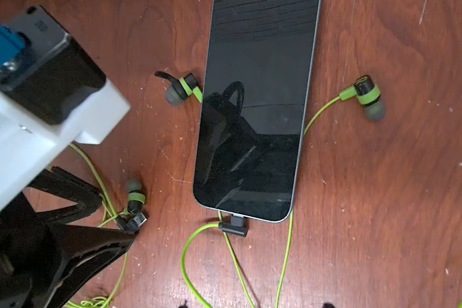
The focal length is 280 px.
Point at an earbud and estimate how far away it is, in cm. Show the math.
Pixel: (365, 90)
Endpoints: (352, 85), (381, 118)
Size in the image = √((381 - 352)² + (118 - 85)²) = 44 px
Real size ≈ 2.4 cm
Depth = focal length · real size / size in the image = 280 · 2.4 / 44 = 15.3 cm
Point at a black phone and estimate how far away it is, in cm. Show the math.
Pixel: (266, 4)
Endpoints: (204, 84), (307, 98)
Size in the image = √((307 - 204)² + (98 - 84)²) = 104 px
Real size ≈ 6.9 cm
Depth = focal length · real size / size in the image = 280 · 6.9 / 104 = 18.6 cm
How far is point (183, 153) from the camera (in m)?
0.201
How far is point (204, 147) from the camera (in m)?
0.189
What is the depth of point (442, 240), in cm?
15.8
